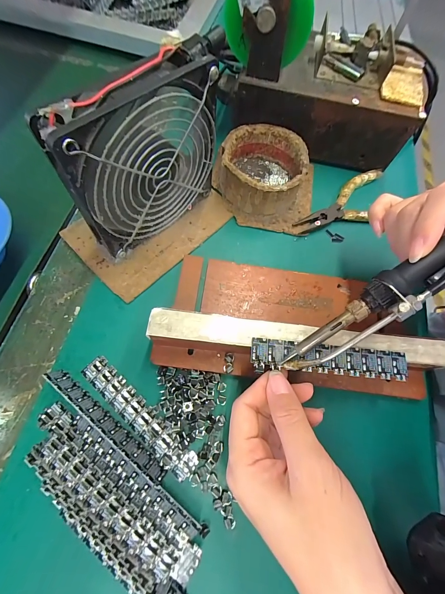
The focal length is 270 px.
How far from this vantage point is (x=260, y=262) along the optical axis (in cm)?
25.7

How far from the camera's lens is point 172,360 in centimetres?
20.9

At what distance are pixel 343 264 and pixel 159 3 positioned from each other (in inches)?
17.44

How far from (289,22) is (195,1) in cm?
28.5

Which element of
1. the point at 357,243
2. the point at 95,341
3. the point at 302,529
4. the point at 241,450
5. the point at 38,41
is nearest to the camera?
the point at 302,529

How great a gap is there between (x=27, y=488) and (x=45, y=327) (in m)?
0.112

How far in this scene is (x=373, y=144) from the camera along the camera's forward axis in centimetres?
28.2

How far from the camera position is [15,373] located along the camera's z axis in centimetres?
20.6

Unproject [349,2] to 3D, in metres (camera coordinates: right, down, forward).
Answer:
(0.213, -0.496, 0.452)

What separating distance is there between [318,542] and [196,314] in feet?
0.445

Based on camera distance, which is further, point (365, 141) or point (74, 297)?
point (365, 141)

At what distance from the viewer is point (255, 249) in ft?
0.866

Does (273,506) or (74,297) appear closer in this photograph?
(273,506)

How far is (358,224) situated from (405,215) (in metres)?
0.110

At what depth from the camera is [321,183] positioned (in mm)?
303

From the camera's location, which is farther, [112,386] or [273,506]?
[112,386]

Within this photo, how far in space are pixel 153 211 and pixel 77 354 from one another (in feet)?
0.431

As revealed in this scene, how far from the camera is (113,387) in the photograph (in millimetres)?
204

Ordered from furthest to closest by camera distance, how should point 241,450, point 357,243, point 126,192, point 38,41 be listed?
1. point 38,41
2. point 357,243
3. point 126,192
4. point 241,450

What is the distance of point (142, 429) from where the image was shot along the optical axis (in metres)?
0.195

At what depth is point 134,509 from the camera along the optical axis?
16.8 cm

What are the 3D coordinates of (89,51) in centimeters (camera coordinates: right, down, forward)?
(-17.9, -33.1, 36.2)

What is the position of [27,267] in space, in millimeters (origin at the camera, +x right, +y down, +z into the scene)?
(-182, -28, 250)
